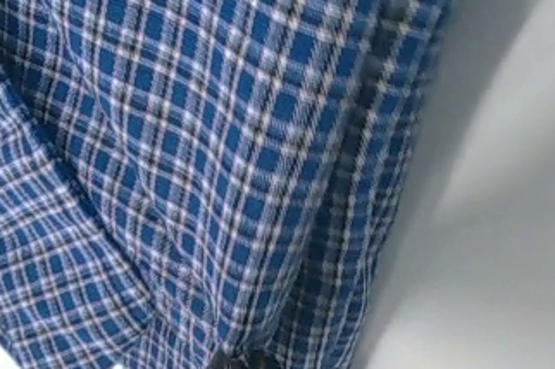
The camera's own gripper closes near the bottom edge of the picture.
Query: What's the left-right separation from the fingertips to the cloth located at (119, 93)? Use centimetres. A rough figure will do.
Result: 3 left
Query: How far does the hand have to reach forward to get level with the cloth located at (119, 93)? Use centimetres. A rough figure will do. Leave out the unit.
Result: 4
